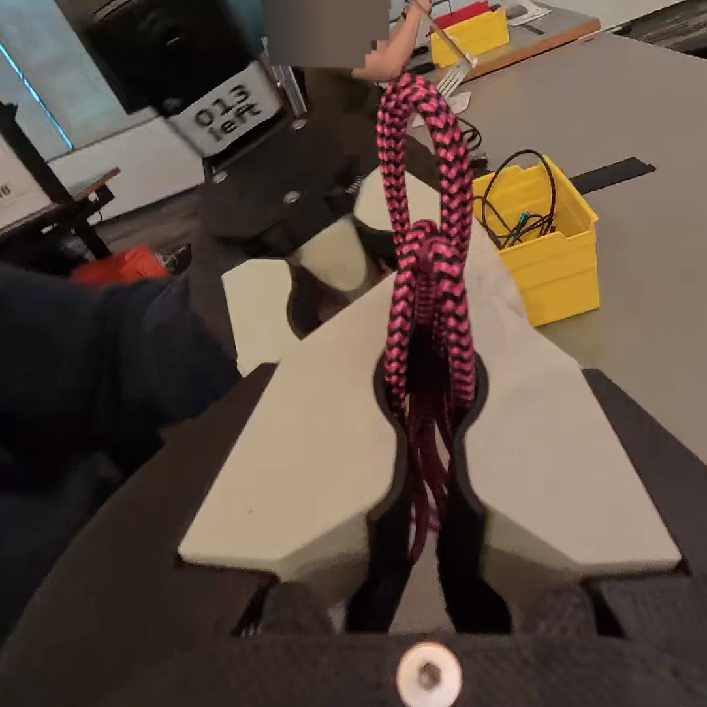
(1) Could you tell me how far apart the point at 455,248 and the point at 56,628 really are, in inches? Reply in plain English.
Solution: The distance of the point at 455,248 from the point at 56,628 is about 2.9 inches.
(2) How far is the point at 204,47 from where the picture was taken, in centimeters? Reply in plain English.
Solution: Relative to the camera, the point at 204,47 sits at a depth of 18.1 centimeters.
